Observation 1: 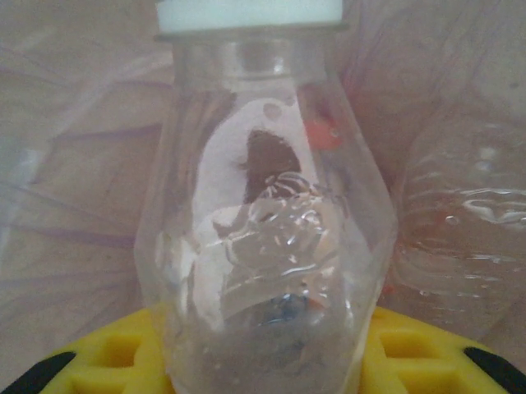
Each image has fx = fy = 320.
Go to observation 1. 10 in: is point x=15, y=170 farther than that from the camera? no
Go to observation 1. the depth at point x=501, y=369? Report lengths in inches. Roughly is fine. roughly 2 in
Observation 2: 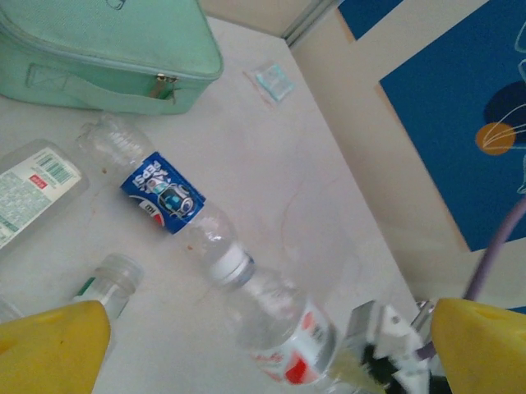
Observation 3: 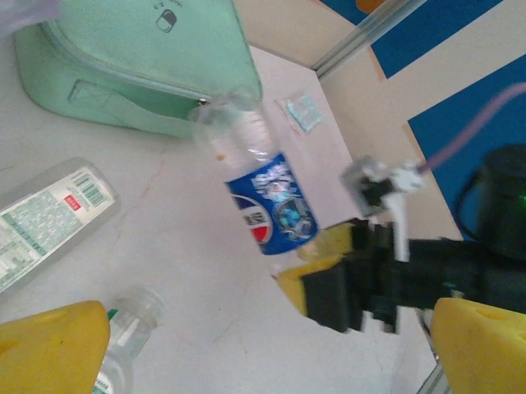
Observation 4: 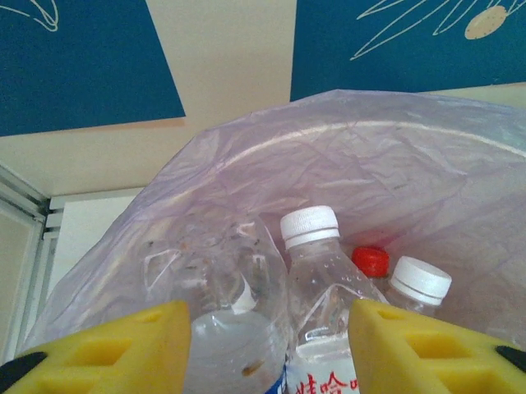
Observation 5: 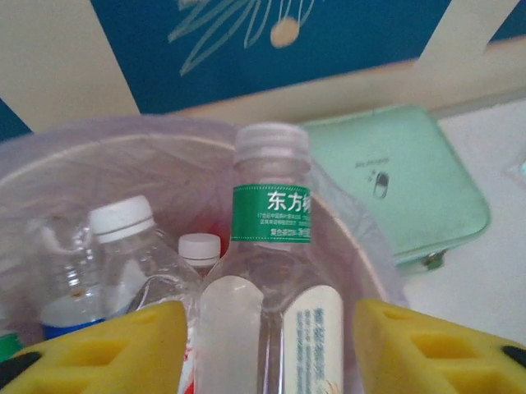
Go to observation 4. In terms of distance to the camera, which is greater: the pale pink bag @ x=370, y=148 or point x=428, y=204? point x=428, y=204
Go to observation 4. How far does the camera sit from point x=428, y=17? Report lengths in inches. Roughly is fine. roughly 12 in
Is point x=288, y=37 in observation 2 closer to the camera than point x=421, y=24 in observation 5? no
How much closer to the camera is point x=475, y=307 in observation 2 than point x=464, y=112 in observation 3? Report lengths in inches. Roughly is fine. 22 in
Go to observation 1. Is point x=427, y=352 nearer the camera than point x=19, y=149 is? yes
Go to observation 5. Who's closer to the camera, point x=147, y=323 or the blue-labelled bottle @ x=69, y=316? point x=147, y=323
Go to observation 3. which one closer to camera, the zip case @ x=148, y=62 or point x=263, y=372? the zip case @ x=148, y=62
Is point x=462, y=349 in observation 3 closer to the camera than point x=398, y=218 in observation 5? yes
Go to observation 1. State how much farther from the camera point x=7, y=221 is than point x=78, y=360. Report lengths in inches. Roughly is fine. roughly 5 in
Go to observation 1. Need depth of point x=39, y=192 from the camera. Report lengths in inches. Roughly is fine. roughly 7 in
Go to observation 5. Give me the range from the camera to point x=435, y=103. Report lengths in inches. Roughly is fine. roughly 24 in
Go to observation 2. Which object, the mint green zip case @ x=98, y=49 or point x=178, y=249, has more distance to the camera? point x=178, y=249
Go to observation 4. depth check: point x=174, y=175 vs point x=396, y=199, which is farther point x=396, y=199
